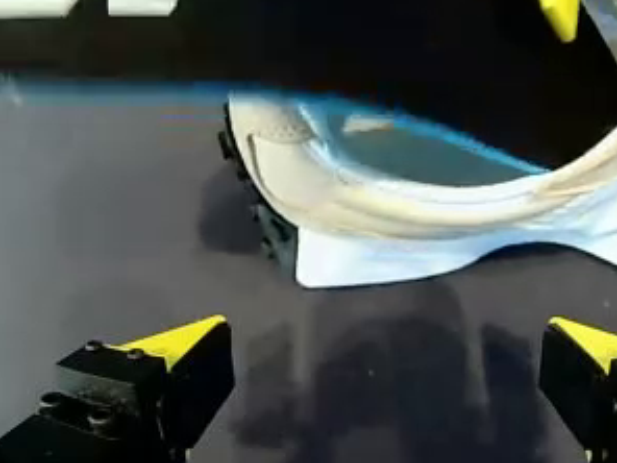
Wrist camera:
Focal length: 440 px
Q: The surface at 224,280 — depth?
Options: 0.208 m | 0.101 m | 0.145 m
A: 0.208 m
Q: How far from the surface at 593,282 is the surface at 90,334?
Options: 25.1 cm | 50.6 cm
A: 25.1 cm
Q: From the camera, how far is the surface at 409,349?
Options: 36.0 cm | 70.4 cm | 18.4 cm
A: 18.4 cm
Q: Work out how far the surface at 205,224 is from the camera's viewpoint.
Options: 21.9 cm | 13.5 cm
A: 21.9 cm
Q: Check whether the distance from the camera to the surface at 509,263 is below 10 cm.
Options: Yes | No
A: No
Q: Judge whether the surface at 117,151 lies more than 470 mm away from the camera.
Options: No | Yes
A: No
